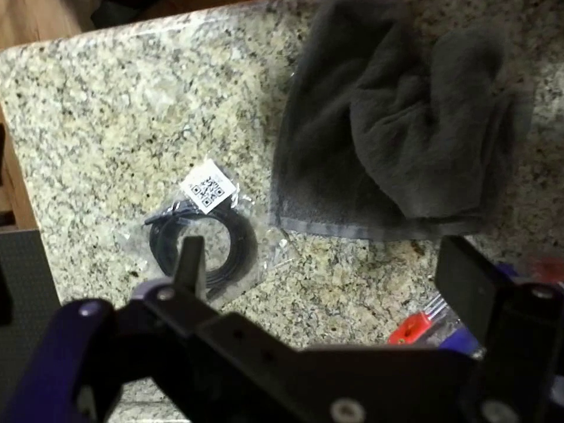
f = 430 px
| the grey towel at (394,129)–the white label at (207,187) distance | 0.231 m |
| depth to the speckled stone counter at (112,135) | 0.553 m |
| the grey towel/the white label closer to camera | the grey towel |
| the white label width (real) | 0.053 m |
